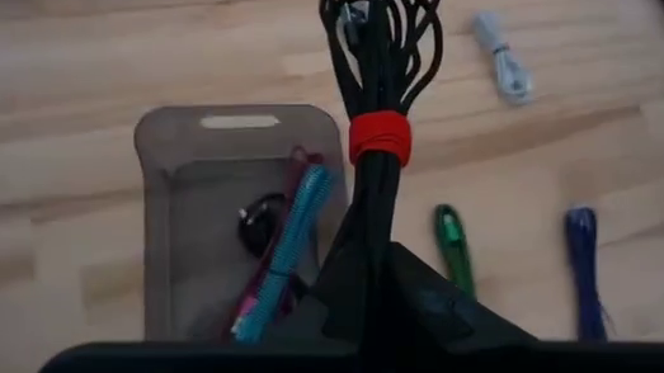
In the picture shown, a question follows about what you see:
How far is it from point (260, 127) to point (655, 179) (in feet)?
1.430

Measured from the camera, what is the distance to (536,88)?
0.451 metres

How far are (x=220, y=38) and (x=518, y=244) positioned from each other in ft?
1.142

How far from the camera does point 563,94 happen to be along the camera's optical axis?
0.456 metres

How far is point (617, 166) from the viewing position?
1.449ft

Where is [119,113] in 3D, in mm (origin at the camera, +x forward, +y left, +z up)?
(357, 183, 63)

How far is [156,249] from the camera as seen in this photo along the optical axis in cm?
33.1

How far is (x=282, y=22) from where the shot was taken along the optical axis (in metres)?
0.413

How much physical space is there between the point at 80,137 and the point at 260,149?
0.152 metres

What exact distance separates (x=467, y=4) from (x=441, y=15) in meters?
0.040

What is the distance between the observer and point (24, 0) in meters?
0.369

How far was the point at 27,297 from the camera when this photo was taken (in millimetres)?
304

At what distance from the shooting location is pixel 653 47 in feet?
1.660

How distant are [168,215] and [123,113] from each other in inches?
3.90

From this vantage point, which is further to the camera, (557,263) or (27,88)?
(557,263)

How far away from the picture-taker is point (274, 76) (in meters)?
0.394

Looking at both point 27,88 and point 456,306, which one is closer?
point 456,306

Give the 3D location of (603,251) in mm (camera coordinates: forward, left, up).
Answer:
(408, -275, -66)

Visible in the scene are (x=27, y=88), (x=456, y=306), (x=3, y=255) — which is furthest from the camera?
(x=27, y=88)

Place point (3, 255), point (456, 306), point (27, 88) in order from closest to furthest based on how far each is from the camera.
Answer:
1. point (456, 306)
2. point (3, 255)
3. point (27, 88)

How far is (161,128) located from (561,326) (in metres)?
0.387

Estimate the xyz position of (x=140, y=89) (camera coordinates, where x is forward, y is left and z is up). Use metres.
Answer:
(0.366, 0.170, 0.086)

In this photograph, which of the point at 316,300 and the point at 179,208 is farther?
the point at 179,208
